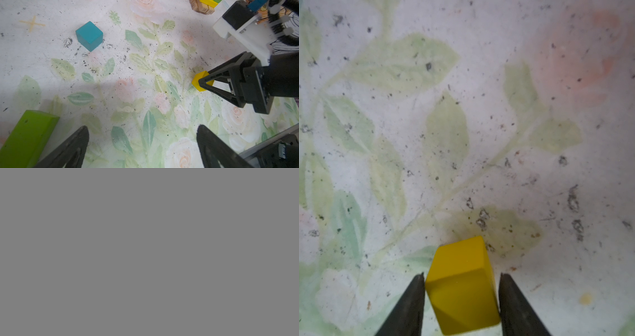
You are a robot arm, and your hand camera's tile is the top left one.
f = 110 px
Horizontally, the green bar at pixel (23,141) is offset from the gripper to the left.
